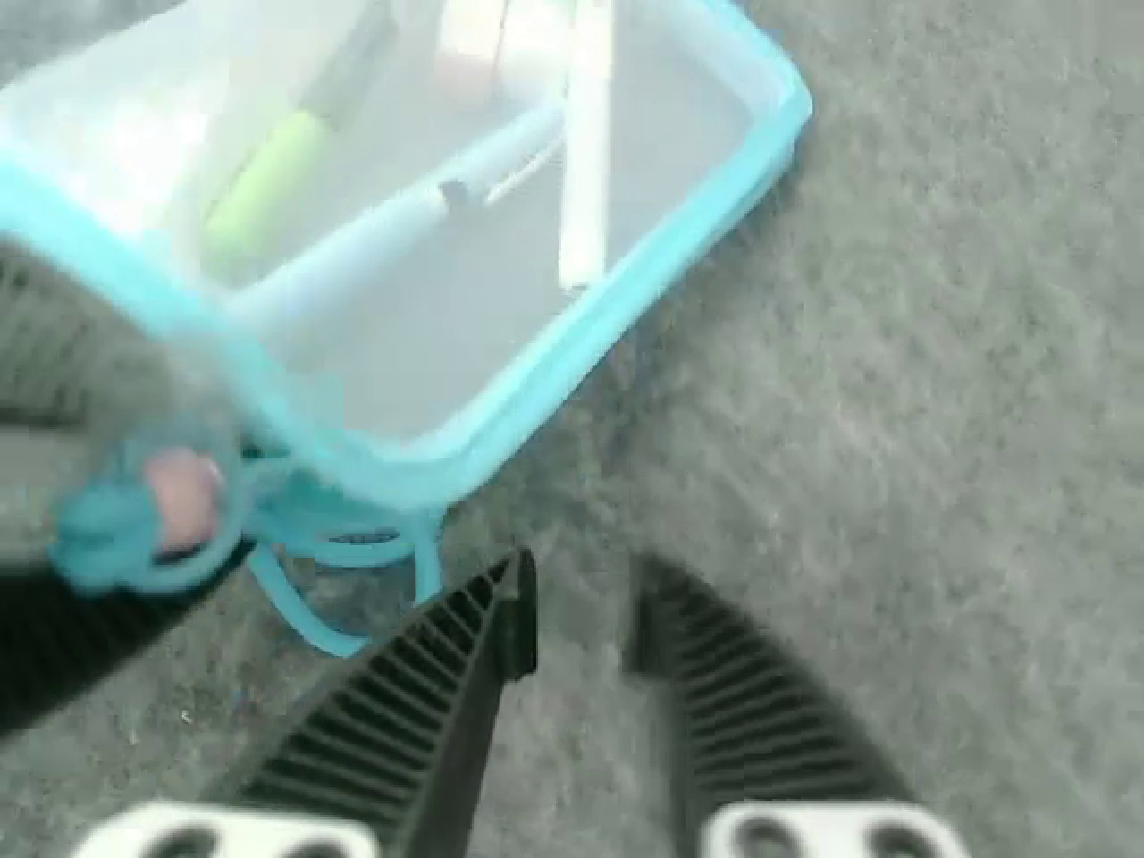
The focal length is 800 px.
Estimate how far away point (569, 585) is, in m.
0.21
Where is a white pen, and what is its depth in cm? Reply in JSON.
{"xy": [587, 161], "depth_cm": 24.3}
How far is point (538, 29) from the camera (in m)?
0.25
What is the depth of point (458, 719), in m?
0.10
